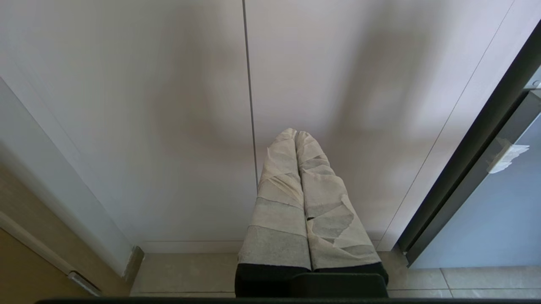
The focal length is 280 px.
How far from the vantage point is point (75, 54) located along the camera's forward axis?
510mm

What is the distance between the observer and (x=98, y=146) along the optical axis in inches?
26.52

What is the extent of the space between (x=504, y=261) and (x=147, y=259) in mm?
1354

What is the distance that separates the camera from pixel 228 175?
0.767 m

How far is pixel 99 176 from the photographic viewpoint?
0.749 meters

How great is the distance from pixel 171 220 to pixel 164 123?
1.378 feet

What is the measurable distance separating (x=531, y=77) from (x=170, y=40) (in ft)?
2.316

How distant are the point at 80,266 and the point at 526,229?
4.306 feet

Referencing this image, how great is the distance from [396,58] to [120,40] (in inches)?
20.27

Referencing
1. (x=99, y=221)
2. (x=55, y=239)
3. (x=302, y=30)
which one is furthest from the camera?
(x=99, y=221)

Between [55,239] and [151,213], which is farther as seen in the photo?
[151,213]

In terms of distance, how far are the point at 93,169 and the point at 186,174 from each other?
23.7 cm

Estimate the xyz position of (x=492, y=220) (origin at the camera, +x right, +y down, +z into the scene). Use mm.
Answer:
(664, 197, 799)

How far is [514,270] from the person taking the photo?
105.7 cm

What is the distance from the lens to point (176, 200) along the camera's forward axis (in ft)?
2.755

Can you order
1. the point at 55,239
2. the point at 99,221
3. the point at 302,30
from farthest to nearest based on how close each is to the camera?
the point at 99,221, the point at 55,239, the point at 302,30

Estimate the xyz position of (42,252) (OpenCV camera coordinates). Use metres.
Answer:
(-0.513, 0.227, 0.634)

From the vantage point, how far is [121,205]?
0.849 meters

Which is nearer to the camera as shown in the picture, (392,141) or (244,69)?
(244,69)

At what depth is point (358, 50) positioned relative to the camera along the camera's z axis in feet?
1.703

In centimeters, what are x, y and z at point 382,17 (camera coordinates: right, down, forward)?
(20.1, -23.7, 47.7)

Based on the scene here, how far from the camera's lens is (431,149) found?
709 mm

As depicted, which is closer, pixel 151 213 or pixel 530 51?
pixel 530 51
